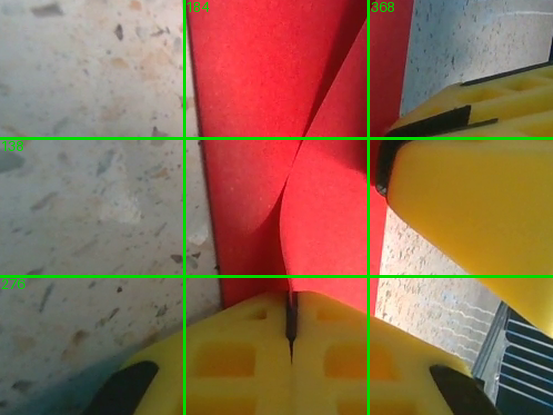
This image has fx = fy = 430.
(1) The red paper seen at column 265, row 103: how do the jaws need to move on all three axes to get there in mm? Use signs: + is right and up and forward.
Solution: (-5, 45, 10)
